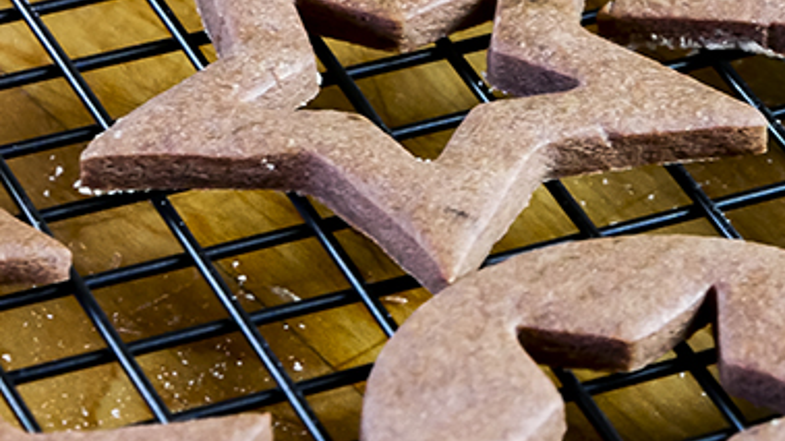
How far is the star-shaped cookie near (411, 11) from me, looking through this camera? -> 0.403 metres
